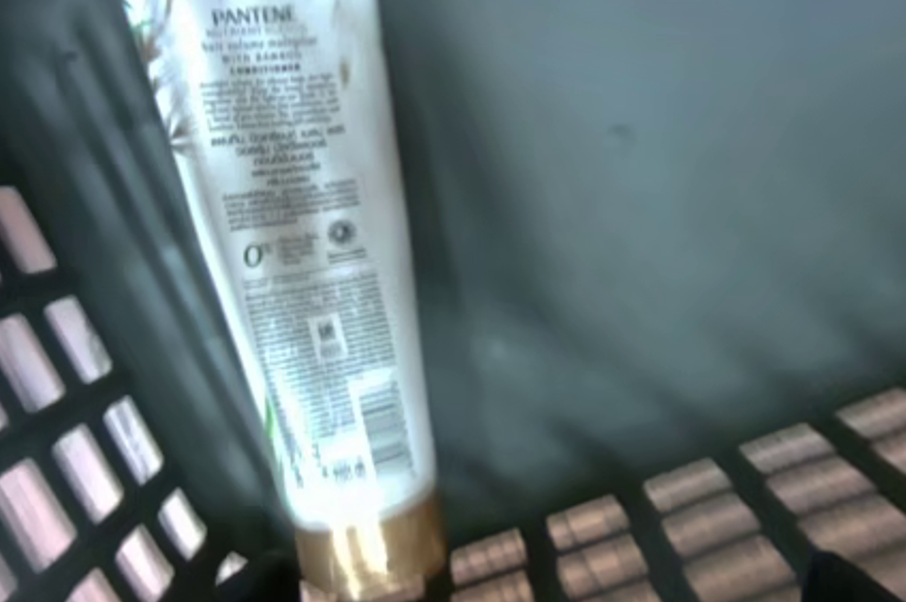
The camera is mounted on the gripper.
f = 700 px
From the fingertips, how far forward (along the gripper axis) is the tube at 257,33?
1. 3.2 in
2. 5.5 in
2
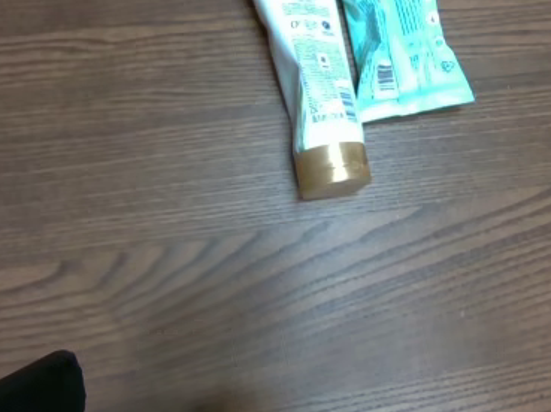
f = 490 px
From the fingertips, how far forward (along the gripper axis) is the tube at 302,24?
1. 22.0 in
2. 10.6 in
2
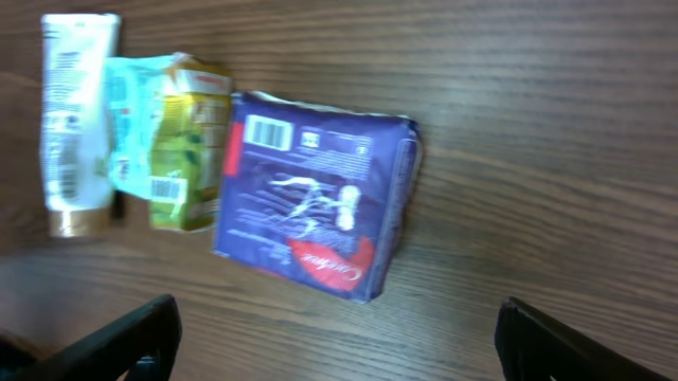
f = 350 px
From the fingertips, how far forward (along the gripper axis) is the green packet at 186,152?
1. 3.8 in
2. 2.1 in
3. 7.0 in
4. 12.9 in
3
